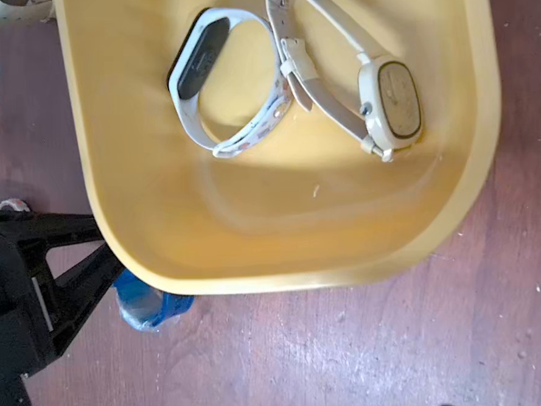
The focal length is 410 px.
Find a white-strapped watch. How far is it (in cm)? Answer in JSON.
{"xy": [386, 126], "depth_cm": 15.7}
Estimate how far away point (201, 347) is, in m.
0.243
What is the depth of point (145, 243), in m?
0.185
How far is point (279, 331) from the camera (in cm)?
21.7
